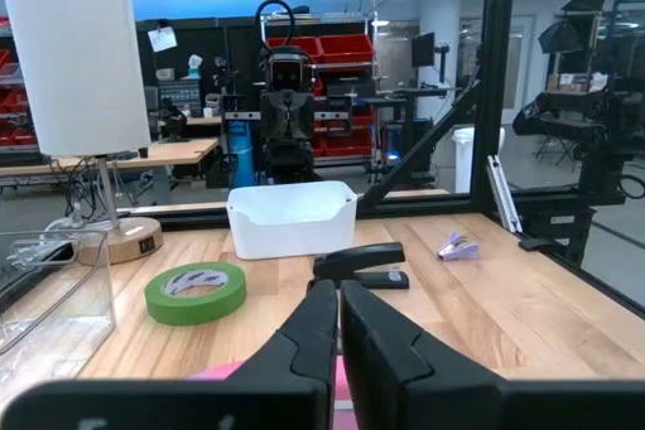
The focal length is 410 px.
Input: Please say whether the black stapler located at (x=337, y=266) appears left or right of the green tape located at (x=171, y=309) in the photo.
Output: Right
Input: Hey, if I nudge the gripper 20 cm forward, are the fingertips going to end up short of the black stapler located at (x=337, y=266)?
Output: Yes
